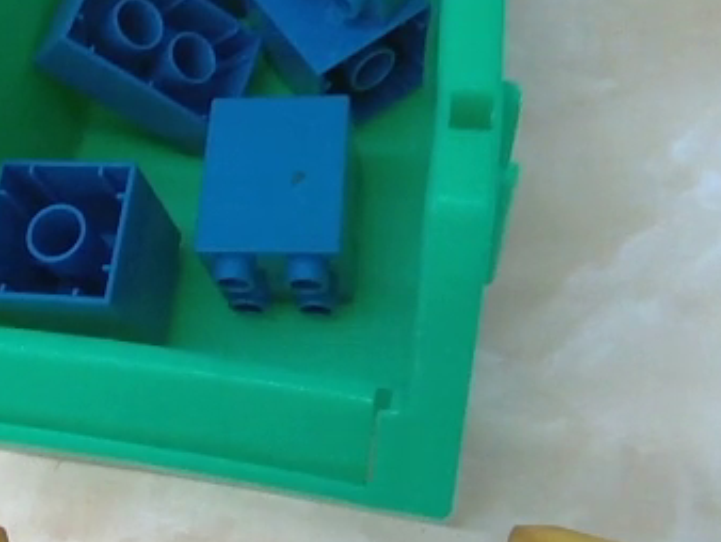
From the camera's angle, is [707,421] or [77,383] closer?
[77,383]

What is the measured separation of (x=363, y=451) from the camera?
152mm

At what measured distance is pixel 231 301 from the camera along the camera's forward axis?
19.7 cm

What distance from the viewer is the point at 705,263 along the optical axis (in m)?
0.20

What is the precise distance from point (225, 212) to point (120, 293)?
0.03 metres

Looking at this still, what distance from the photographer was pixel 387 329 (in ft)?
0.65

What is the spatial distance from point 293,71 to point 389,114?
0.092 ft

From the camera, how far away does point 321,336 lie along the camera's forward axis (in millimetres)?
199

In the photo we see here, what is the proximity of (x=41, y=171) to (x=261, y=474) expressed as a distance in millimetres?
80

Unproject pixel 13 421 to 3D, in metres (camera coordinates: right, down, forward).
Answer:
(-0.069, 0.030, 0.161)

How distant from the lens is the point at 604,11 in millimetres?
229

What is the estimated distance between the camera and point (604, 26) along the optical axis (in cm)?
22.8

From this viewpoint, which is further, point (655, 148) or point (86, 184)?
point (655, 148)

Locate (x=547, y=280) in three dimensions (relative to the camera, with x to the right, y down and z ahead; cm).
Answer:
(4.3, 0.2, 20.3)

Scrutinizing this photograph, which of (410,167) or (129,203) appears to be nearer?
(129,203)

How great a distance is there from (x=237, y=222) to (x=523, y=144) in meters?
0.08

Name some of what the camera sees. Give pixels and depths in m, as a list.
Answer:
- green bin (169,393): 0.156 m

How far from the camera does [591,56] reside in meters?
0.23
